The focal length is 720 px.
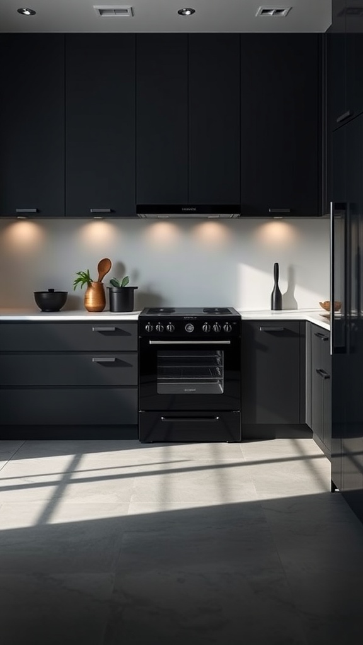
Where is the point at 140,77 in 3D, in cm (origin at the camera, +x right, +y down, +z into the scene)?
(-28, -168, 491)

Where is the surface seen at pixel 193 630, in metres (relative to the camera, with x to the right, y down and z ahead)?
(0.04, 1.00, 2.33)

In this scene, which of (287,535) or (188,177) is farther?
(188,177)

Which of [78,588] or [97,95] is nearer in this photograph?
[78,588]

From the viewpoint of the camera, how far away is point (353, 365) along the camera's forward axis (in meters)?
3.28

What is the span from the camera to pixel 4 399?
4809 mm

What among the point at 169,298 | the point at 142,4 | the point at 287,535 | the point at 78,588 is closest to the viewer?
the point at 78,588

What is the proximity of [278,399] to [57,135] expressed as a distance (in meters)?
2.35

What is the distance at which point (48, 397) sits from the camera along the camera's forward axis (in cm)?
481

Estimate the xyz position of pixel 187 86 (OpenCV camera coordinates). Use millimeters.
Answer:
(41, -1614, 4914)

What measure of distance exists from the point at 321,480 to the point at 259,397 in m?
0.99

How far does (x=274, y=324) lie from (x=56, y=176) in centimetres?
181

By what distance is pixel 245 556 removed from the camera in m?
2.94

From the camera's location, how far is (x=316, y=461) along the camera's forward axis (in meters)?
4.35

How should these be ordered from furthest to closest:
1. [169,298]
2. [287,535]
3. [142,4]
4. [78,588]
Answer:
[169,298]
[142,4]
[287,535]
[78,588]

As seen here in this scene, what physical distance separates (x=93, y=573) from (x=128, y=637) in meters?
0.51

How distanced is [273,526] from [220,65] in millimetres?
3138

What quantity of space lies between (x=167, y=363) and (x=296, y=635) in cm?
265

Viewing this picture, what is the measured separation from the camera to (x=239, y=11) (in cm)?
446

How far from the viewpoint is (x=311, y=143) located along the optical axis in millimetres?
4922

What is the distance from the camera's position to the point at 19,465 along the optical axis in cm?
428

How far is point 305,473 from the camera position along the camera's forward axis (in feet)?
13.4
